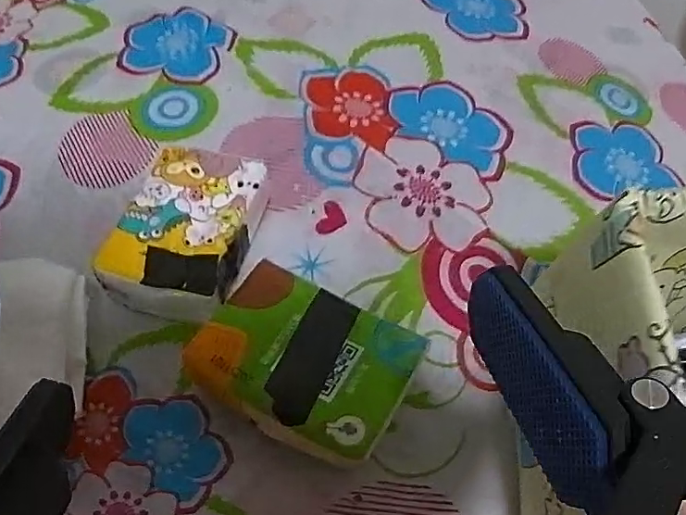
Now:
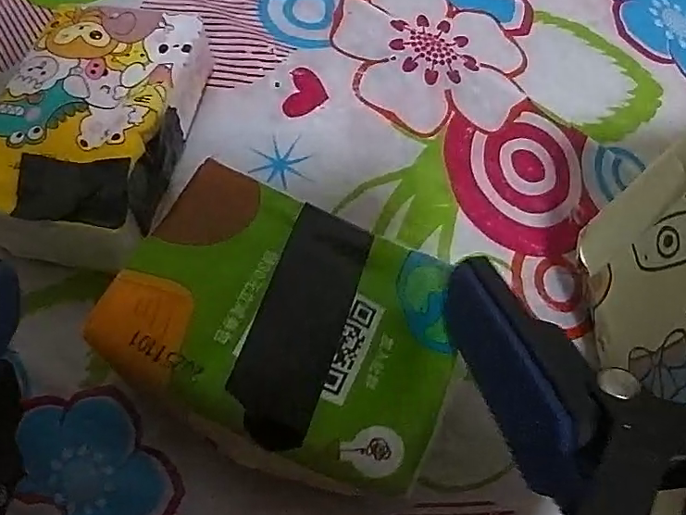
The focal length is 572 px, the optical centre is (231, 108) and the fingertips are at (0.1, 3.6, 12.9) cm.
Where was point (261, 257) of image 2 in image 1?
[291, 316]
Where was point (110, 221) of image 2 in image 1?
[204, 292]
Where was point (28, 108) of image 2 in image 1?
[150, 216]
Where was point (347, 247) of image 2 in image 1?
[344, 314]
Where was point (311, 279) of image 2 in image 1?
[320, 330]
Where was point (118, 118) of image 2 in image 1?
[211, 228]
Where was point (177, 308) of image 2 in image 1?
[239, 343]
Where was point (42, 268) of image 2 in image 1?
[151, 318]
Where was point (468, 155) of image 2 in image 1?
[438, 266]
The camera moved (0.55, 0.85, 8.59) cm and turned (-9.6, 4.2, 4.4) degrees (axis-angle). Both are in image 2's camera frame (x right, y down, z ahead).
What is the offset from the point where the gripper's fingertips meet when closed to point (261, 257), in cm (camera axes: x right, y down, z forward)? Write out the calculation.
Same point in image 1: (291, 316)
Lens distortion: too large to triangulate
Depth by eye ≈ 11.4 cm
Right of the camera = (x - centre x) * depth / focal length = (261 - 231) * 11.4 / 572 = 0.6 cm
Down from the camera = (y - centre y) * depth / focal length = (257 - 108) * 11.4 / 572 = 3.0 cm
Offset = (right, down, depth) - fingertips = (0.6, 3.0, 11.4) - (0.1, 3.6, 12.9) = (0.5, -0.6, -1.5) cm
Between the fingers? yes
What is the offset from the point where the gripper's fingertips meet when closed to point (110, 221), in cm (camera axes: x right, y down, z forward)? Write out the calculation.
Same point in image 1: (204, 292)
Lens distortion: small
Corrected for the turn = (204, 292) rotated by (9.6, -4.2, -4.4) degrees = (174, 195)
Shift in x = 174 - 110 = 64 px
Pixels from centre = 174 - 231 = -57 px
Depth = (focal length * move right - pixels from centre * move ahead) / shift = (572 * 0.55 - (-57) * 8.59) / 64 = (314.6 - (-489.63)) / 64 = 804.23 / 64 = 12.6 cm
Right of the camera = (x - centre x) * depth / focal length = (110 - 231) * 12.6 / 572 = -2.7 cm
Down from the camera = (y - centre y) * depth / focal length = (221 - 108) * 12.6 / 572 = 2.5 cm
Offset = (right, down, depth) - fingertips = (-2.7, 2.5, 12.6) - (0.1, 3.6, 12.9) = (-2.8, -1.1, -0.3) cm
Between the fingers? maybe
